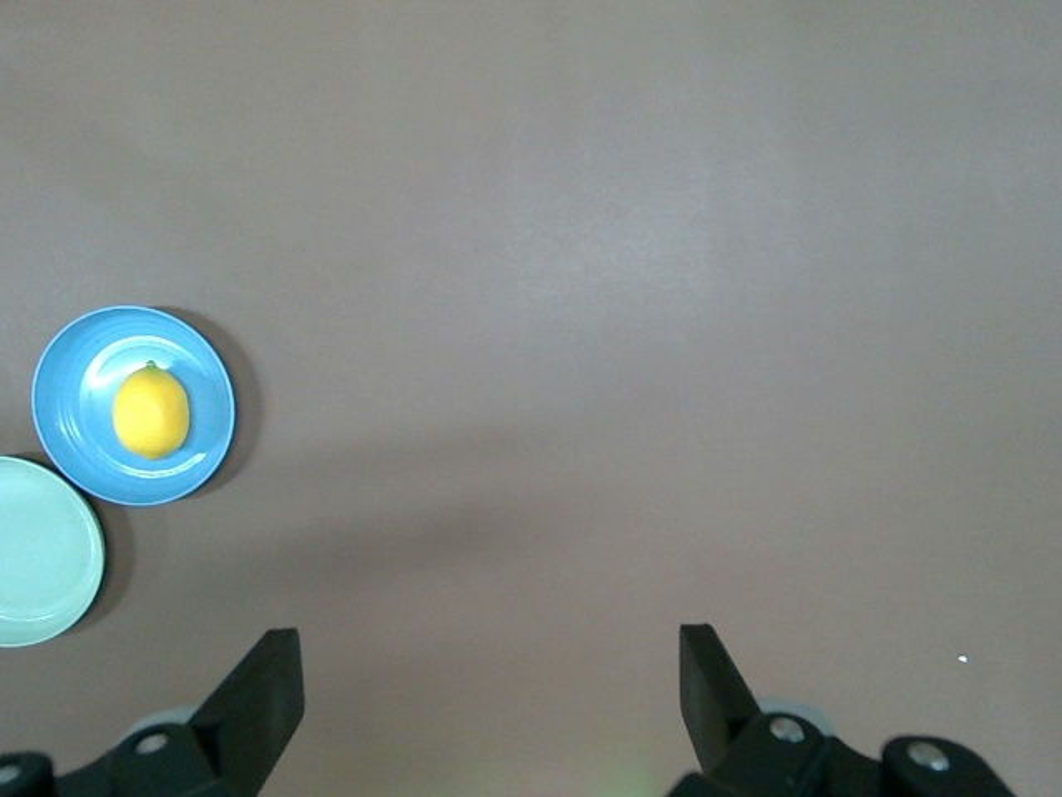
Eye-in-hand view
Side to side, the width of the blue plate near [112, 341] is about 19.9 cm.
Along the camera's viewing axis, the lemon near [150, 414] is 58.9 cm out.
Relative to the camera, the blue plate near [112, 341] sits at a depth of 63.4 cm.
